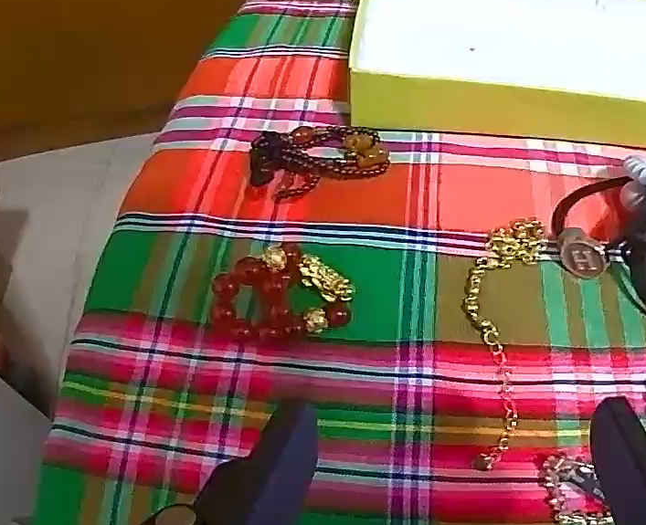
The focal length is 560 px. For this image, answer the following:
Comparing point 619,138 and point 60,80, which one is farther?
point 60,80

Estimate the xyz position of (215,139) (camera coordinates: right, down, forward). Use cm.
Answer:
(-5.7, -6.2, 28.1)

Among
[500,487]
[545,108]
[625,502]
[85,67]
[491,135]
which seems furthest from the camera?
[85,67]

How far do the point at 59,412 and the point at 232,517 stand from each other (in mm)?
149

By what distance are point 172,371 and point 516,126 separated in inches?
7.59

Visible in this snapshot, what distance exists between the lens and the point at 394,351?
20.2cm

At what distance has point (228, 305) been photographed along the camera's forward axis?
0.655ft

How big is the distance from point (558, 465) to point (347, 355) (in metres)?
0.084

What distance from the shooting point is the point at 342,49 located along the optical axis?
0.322m

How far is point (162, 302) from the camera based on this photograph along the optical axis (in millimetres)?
224

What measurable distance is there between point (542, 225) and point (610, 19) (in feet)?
0.705

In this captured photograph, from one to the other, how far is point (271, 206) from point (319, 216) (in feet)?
0.076

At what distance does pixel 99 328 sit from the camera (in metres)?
0.219

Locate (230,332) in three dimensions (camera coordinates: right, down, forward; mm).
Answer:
(-36, 27, 214)

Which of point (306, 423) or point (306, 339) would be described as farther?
point (306, 339)

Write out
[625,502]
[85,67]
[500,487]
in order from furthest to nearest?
[85,67], [500,487], [625,502]

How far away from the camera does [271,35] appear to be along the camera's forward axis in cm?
33.9

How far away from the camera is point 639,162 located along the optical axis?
214mm

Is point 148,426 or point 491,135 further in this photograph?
point 491,135

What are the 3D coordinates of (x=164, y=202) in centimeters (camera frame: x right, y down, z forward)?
(-7.6, -2.8, 25.7)

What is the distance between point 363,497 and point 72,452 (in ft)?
0.358

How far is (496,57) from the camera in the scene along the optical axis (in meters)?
0.305

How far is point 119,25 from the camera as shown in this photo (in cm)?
86.1
